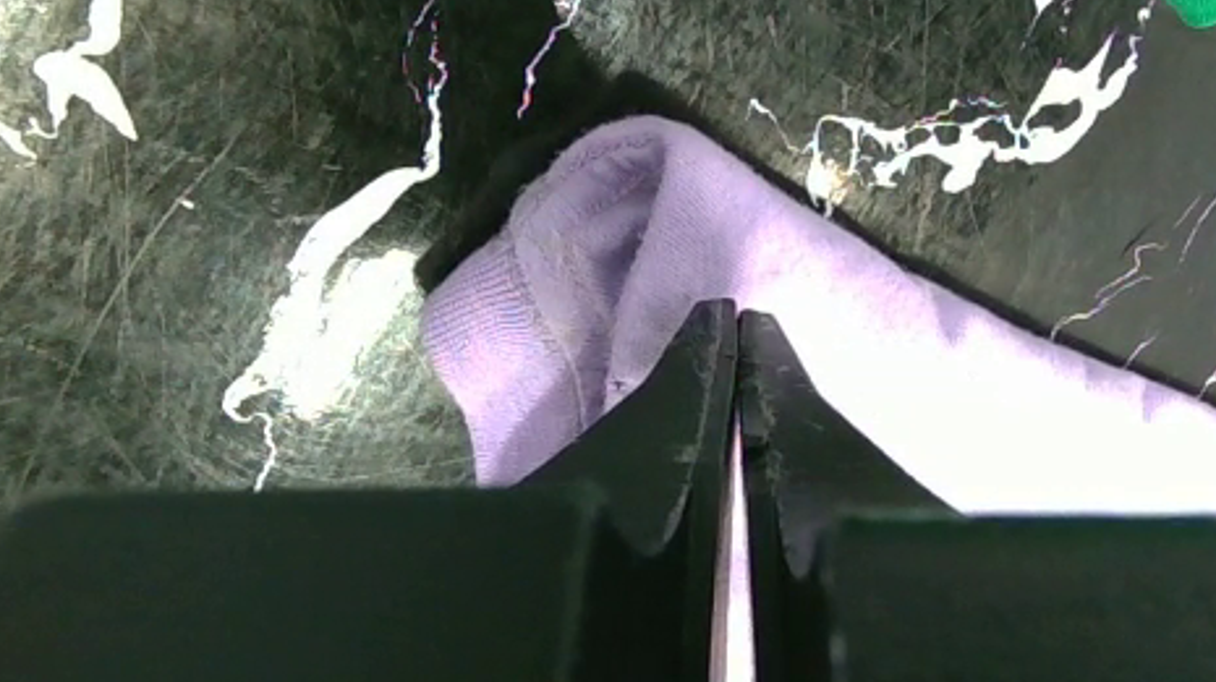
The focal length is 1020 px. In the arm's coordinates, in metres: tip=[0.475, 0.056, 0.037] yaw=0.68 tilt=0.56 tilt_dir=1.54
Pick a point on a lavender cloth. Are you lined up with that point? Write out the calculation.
Lavender cloth: pixel (647, 220)
Spot straight below the gripper: (685, 261)
Error right in the picture ~ -0.011 m
Error up in the picture ~ 0.017 m
Picture right, in the arm's axes = (cos(yaw), sin(yaw)) = (cos(0.68), sin(0.68)) = (0.778, 0.629)
Picture up, in the arm's axes = (-sin(yaw), cos(yaw)) = (-0.629, 0.778)
Move = error right * picture right + error up * picture up = -0.011 * (0.778, 0.629) + 0.017 * (-0.629, 0.778) = (-0.019, 0.006) m
New position = tip + move = (0.475, 0.056) + (-0.019, 0.006) = (0.456, 0.062) m
Distance to move = sqrt((-0.019)**2 + 0.006**2) = 0.01992 m
Lined up (within 0.02 m)? 0.01992 < 0.02, so yes
